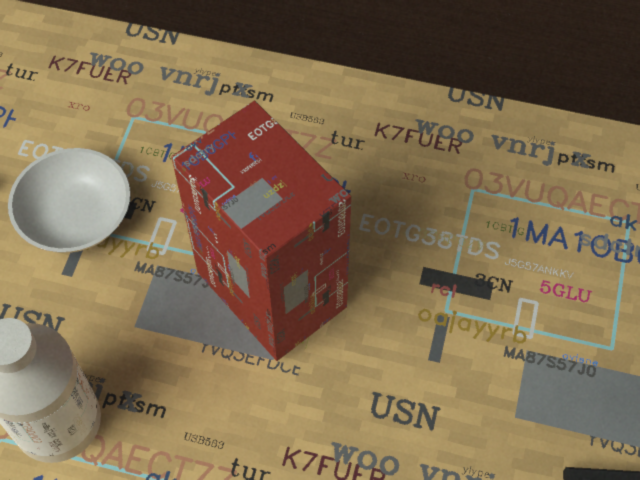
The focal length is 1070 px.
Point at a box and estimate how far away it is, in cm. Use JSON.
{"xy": [266, 227], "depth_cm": 64.3}
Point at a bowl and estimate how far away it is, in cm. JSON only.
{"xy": [69, 200], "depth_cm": 83.5}
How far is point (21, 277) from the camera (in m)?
0.807
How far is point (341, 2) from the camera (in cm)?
195.5
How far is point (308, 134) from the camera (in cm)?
86.9
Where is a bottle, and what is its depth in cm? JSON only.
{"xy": [44, 393], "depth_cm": 65.3}
